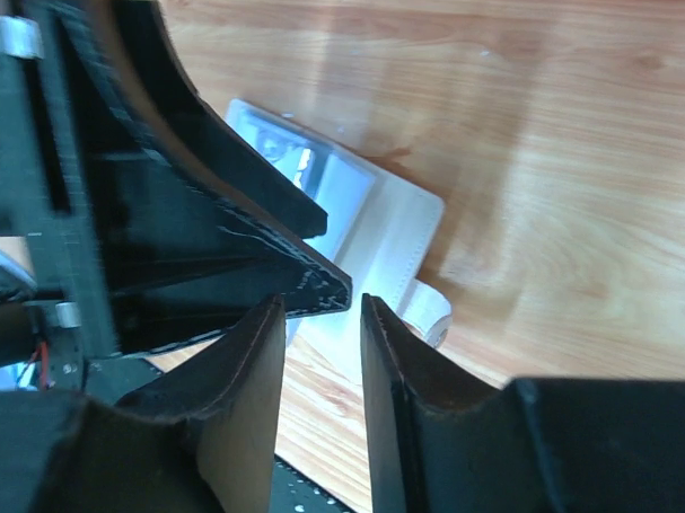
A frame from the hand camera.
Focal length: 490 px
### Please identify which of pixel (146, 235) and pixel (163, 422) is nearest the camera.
Looks like pixel (163, 422).

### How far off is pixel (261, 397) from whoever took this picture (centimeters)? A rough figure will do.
Close to 9cm.

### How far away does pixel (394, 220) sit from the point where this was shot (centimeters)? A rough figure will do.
Roughly 24cm from the viewpoint.

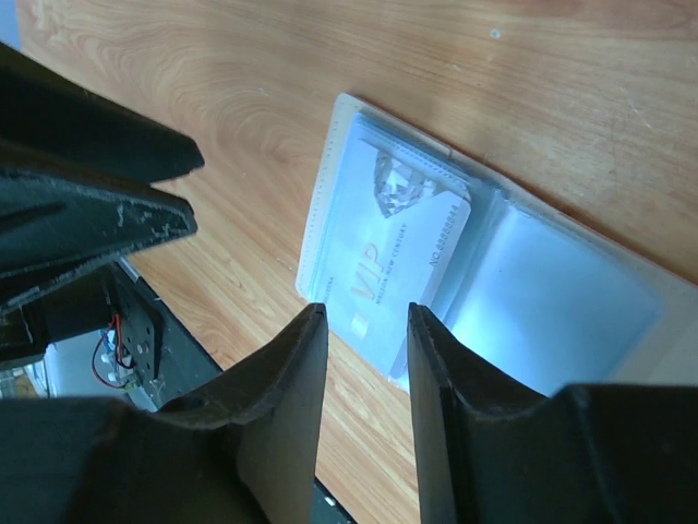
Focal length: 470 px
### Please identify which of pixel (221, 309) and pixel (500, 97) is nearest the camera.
Looks like pixel (500, 97).

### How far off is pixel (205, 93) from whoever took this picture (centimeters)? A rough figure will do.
Close to 27cm.

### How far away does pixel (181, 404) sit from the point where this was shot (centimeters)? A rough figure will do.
Roughly 7cm from the viewpoint.

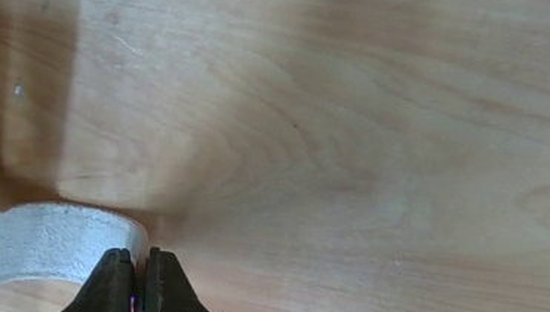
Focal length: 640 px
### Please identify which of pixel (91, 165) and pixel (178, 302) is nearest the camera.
Looks like pixel (178, 302).

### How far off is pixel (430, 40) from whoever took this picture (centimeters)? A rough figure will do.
Close to 12cm.

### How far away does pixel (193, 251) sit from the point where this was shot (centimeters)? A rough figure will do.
Roughly 15cm from the viewpoint.

